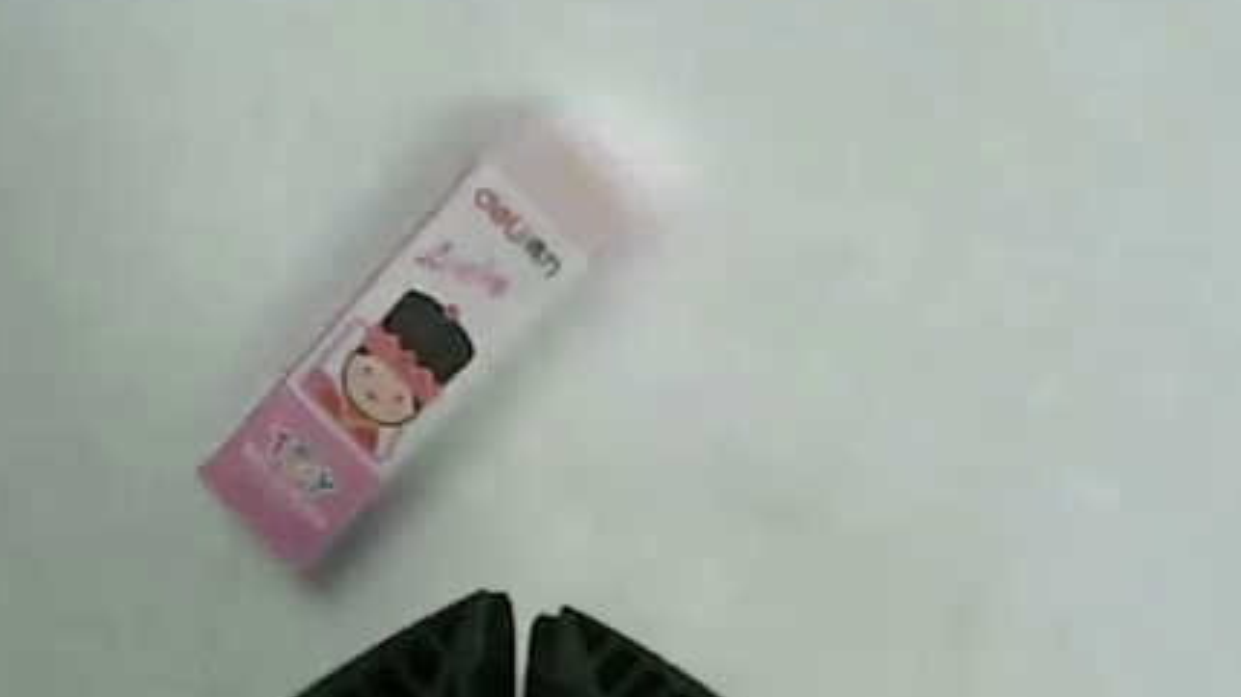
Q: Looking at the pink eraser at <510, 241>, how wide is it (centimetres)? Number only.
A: 1.8
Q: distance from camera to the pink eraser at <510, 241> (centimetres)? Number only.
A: 15.4
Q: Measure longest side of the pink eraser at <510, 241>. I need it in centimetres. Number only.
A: 6.6
